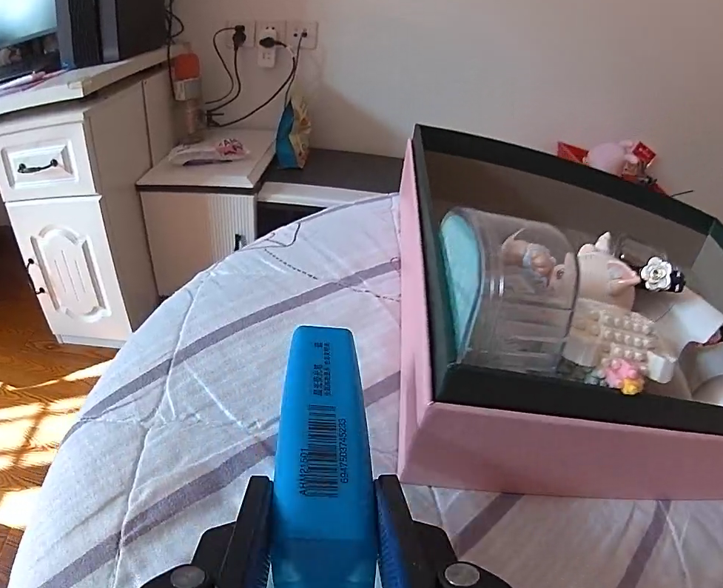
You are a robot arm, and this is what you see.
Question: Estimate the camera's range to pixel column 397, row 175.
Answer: 1212 mm

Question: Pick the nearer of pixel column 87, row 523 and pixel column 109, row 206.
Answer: Pixel column 87, row 523

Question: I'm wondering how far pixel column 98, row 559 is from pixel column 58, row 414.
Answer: 1078 mm

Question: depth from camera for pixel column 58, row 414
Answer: 927 mm

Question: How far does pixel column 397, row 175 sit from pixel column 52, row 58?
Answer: 1045 mm

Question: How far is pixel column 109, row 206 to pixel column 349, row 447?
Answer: 979 mm

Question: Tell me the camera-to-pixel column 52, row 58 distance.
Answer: 944 mm

